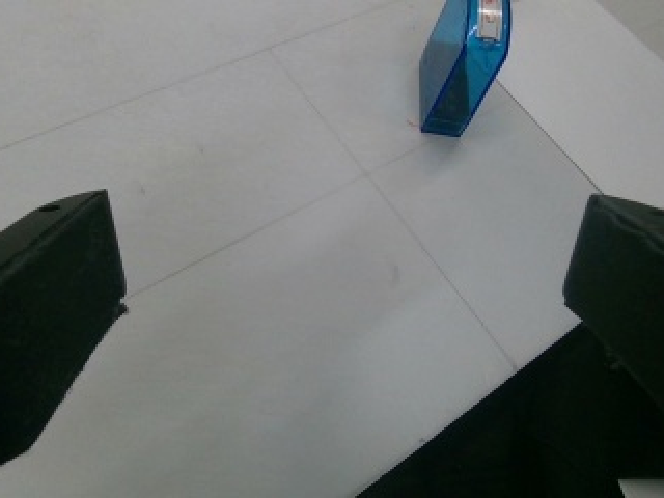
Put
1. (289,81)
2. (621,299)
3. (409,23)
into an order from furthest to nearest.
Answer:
(409,23)
(289,81)
(621,299)

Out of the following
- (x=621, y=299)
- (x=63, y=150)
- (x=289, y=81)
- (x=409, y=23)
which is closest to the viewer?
(x=621, y=299)

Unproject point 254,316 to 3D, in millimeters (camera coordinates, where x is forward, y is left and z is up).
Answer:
(173, 30, -26)

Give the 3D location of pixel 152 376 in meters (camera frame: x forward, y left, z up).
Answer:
(0.158, 0.064, -0.046)

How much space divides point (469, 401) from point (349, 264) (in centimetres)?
7.0

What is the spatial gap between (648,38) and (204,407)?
1.075ft

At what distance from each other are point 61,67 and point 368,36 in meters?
0.16

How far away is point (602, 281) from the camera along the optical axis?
82 millimetres

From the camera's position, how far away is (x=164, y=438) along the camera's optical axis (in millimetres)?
150

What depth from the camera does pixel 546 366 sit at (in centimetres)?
18.8

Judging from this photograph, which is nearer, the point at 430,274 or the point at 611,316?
the point at 611,316

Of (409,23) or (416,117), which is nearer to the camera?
(416,117)

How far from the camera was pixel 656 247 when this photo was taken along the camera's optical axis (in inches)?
2.76

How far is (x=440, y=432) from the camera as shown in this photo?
169 millimetres

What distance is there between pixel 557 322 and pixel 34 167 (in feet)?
0.76

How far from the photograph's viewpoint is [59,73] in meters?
0.21

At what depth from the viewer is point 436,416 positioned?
16.9 centimetres

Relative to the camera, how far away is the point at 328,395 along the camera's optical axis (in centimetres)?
16.5

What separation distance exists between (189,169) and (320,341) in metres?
0.10

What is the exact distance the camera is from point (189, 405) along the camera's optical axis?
0.16 meters

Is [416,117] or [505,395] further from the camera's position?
[416,117]

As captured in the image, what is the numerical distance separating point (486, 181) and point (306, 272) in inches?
3.96

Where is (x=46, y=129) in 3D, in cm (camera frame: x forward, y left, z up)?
(19.4, 12.8, 5.3)
